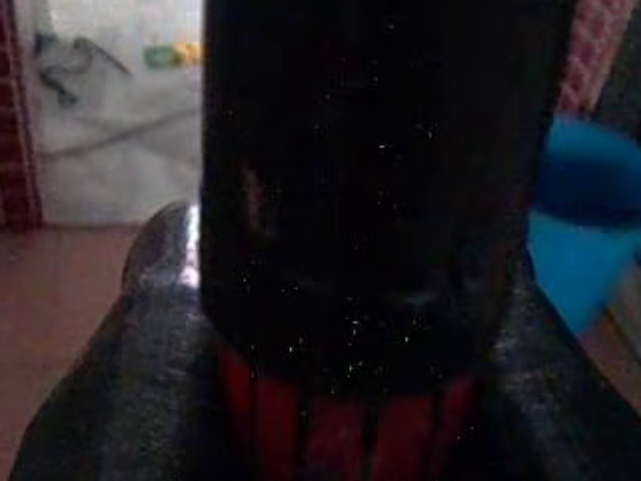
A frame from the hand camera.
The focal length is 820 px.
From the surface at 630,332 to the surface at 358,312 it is 1.28 m.
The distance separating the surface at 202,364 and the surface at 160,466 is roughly 0.01 m.
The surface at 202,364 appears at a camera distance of 0.06 m.
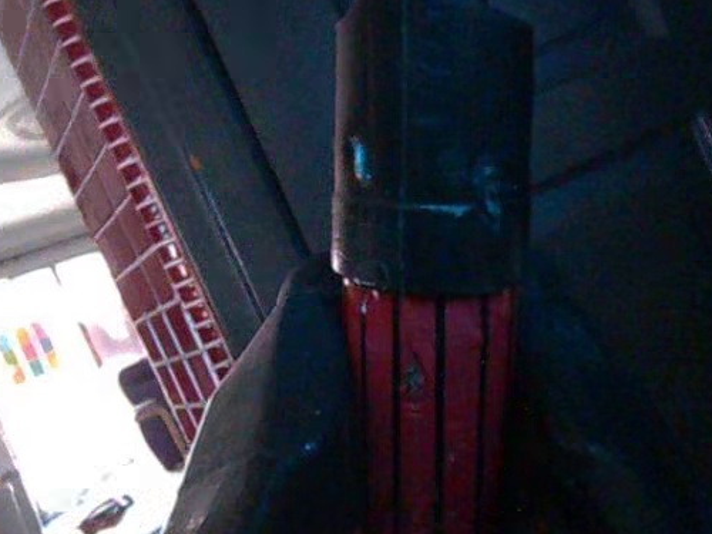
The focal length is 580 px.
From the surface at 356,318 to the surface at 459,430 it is 0.02 m.
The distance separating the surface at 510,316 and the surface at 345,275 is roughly 0.02 m.
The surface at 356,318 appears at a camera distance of 0.07 m.
